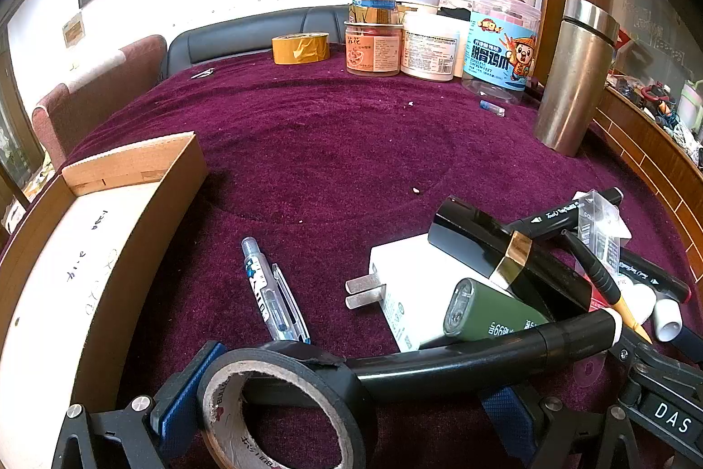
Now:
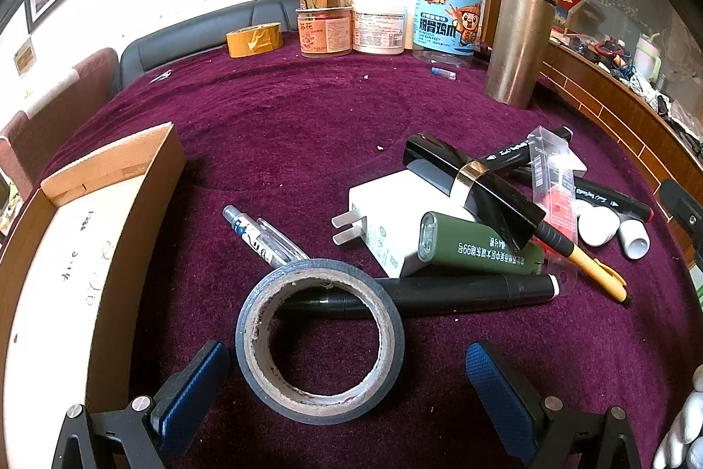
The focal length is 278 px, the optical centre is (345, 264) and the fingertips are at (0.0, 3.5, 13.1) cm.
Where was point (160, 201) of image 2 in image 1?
[172, 216]
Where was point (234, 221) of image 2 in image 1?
[247, 259]
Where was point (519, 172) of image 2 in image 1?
[564, 236]
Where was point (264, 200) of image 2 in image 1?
[279, 237]
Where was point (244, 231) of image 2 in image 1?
[252, 275]
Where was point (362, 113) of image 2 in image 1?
[402, 145]
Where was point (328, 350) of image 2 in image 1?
[319, 424]
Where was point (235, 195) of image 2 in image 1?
[250, 225]
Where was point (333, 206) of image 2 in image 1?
[353, 257]
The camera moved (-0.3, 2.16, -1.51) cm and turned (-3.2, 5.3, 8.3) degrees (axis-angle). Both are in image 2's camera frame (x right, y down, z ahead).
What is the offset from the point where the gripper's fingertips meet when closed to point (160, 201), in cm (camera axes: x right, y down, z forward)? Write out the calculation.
In image 1: (172, 216)
Lens distortion: too large to triangulate
Depth ≈ 14.6 cm
Right of the camera ≈ -11.8 cm
Down from the camera ≈ -4.0 cm
Offset = (right, down, depth) − fingertips = (-11.8, -4.0, 14.6) − (0.0, 3.5, 13.1) = (-11.8, -7.5, 1.5) cm
Between the fingers? no
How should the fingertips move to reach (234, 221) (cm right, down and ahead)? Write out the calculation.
In image 1: (247, 259)
Lens distortion: too large to triangulate
Depth ≈ 14.1 cm
Right of the camera ≈ -6.0 cm
Down from the camera ≈ -2.3 cm
Offset = (right, down, depth) − fingertips = (-6.0, -2.3, 14.1) − (0.0, 3.5, 13.1) = (-6.0, -5.8, 1.0) cm
Between the fingers? no
